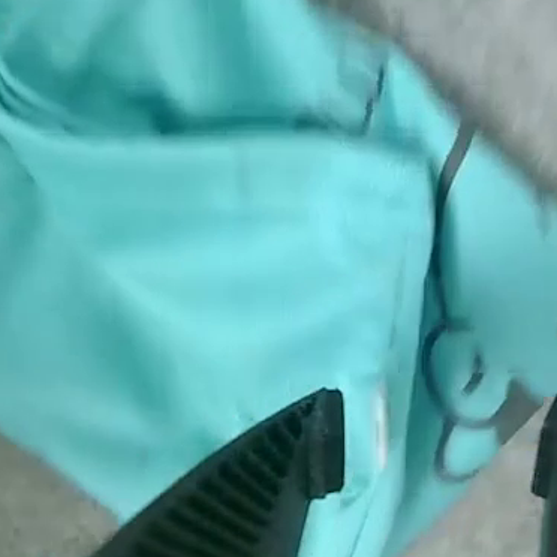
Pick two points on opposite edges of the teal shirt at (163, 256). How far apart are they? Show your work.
Physical span: about 13.4 cm
Edge pixels: (17, 440), (351, 21)
Span in pixels = sqrt((351 - 17)^2 + (440 - 21)^2) = 536 px
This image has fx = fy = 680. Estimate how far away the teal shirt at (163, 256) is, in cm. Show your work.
Distance = focal length * physical span / span in pixels = 680 * 13.4 / 536 = 17.0 cm
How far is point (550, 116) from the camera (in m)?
0.17
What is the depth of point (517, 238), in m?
0.17
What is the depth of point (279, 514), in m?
0.10
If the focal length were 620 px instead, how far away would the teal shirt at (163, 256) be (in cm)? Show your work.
Distance = focal length * physical span / span in pixels = 620 * 13.4 / 536 = 15.5 cm
